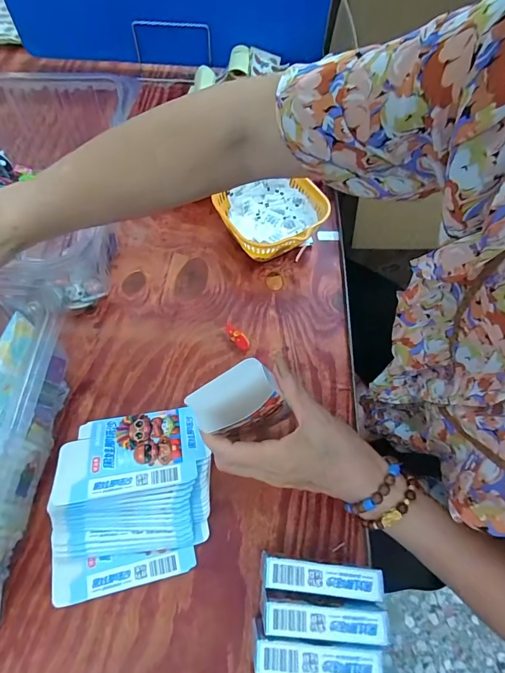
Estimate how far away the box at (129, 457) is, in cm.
36.3
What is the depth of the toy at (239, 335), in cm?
45.1
